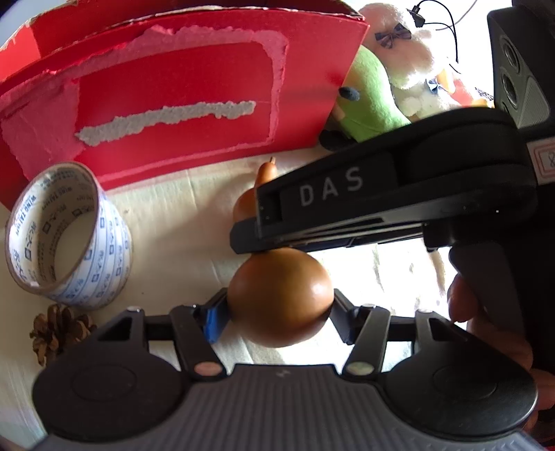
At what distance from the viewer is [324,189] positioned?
6.7 centimetres

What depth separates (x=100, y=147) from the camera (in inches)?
5.16

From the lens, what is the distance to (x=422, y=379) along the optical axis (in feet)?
0.168

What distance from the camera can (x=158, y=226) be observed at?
0.171m

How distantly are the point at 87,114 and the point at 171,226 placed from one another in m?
0.099

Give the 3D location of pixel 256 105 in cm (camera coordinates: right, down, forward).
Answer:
(-1.9, -8.4, 15.9)

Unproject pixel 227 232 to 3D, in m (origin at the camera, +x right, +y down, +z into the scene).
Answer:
(-0.041, 0.001, 0.180)

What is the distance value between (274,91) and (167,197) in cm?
10.9

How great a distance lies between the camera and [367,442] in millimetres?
35

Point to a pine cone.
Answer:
[54, 329]

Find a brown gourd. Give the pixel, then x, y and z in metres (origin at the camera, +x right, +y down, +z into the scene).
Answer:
[280,305], at (-0.002, 0.032, 0.107)

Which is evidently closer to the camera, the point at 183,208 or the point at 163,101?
the point at 163,101

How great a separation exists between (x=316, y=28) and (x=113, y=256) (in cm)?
17.7

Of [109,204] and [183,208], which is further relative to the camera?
[183,208]

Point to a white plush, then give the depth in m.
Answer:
(413, 69), 0.205 m

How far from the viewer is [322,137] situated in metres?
0.215

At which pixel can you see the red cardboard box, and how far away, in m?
(173, 103), 0.131 m

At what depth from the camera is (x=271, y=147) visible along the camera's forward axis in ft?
0.687

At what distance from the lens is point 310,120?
19.2 centimetres

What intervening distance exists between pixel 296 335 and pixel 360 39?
0.177 m

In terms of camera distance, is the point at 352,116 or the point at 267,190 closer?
the point at 267,190

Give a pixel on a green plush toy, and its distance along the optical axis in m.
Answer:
(370, 101), 0.187 m
